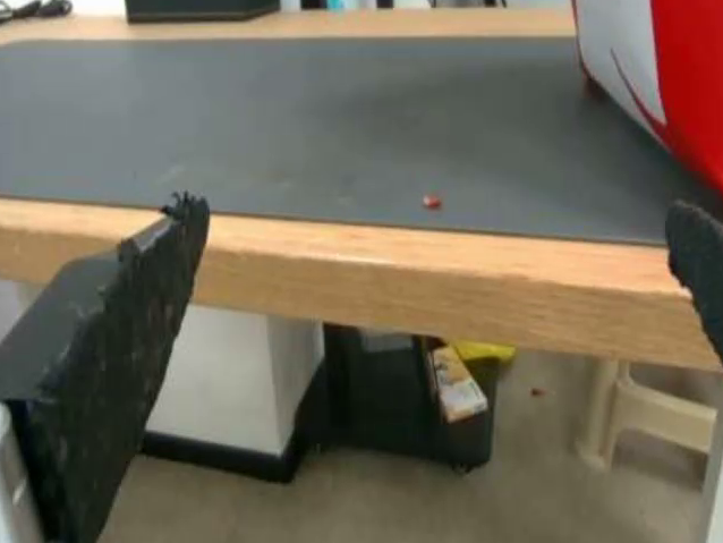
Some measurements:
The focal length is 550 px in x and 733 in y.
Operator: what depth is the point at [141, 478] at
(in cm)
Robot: 130.4 centimeters
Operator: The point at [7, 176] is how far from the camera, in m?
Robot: 0.330 meters
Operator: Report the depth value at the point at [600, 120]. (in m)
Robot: 0.328 meters
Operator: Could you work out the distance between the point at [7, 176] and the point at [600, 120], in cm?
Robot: 35.3 centimeters
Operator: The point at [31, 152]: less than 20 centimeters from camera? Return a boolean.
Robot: false
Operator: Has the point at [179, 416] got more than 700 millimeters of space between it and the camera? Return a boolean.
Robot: true
